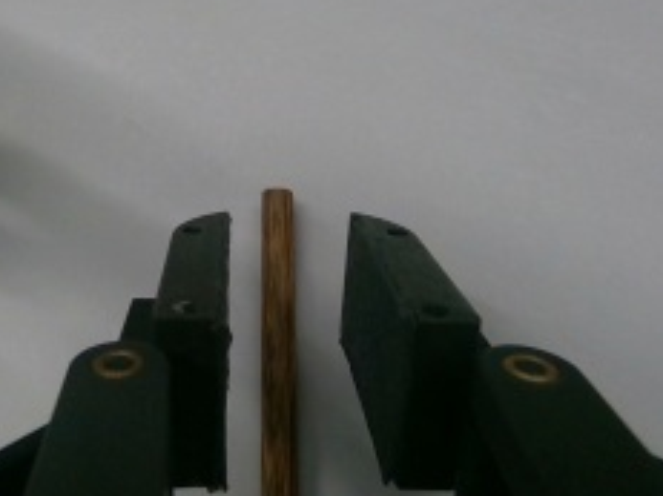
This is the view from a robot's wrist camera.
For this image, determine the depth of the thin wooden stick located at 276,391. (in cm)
12.1
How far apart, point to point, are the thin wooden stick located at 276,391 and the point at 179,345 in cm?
5.2
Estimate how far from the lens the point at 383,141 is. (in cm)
15.1
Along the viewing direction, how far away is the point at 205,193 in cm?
14.1
